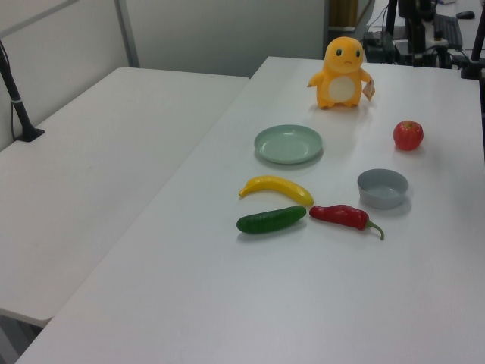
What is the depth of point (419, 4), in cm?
106.5
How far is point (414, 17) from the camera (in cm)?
108.2
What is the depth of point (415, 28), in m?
1.07
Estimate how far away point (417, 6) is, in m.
1.07
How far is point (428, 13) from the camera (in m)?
1.08
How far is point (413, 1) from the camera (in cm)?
106.4
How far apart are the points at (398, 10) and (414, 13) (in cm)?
4.2
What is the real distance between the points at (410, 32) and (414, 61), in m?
0.07
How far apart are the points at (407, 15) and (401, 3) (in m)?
0.03
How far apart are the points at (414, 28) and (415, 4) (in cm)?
5.5
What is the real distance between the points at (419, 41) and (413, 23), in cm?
4.9
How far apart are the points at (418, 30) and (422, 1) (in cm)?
6.4
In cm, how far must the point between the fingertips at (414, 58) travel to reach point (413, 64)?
5.1
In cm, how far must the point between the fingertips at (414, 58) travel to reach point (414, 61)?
5.8
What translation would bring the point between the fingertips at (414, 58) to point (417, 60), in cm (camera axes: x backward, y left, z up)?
5.5, 1.5, -1.8
